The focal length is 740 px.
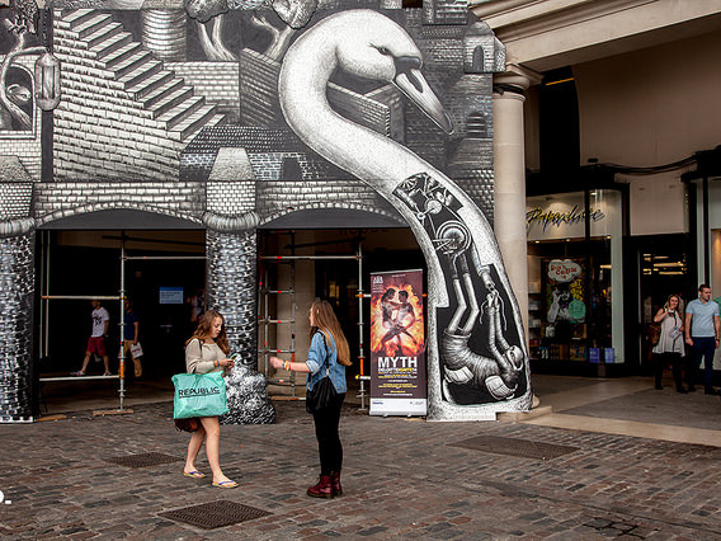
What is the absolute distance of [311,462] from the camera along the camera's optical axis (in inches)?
308

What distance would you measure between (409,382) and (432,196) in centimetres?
269

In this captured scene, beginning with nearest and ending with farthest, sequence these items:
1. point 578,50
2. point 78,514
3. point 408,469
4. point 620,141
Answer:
point 78,514 < point 408,469 < point 578,50 < point 620,141

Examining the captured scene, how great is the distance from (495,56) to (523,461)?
5.88 meters

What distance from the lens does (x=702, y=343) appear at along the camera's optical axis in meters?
12.6

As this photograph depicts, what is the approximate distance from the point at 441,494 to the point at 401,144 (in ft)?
18.3

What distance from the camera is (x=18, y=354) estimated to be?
1055 cm

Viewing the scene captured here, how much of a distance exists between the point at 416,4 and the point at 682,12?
3.87 metres

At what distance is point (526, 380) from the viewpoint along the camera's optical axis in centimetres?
1047

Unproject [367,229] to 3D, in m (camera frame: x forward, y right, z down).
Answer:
(11.37, 0.11, -0.63)

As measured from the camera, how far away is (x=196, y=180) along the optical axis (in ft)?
34.8

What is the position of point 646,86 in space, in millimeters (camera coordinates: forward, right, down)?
(15108, 5833, -3738)

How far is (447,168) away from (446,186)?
0.88 ft

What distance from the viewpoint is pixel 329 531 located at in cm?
550

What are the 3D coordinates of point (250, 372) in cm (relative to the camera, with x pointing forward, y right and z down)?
(1048, -156, 145)

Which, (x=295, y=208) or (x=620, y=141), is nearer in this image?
(x=295, y=208)

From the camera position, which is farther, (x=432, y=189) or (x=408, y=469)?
(x=432, y=189)

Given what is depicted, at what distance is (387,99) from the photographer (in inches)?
420

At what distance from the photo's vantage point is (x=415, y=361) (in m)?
10.7

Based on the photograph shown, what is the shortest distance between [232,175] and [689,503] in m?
7.14

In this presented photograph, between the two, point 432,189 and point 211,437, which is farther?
point 432,189

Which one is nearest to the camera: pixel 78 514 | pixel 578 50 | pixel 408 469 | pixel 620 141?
pixel 78 514

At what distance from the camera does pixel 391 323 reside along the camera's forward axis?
10.8 meters
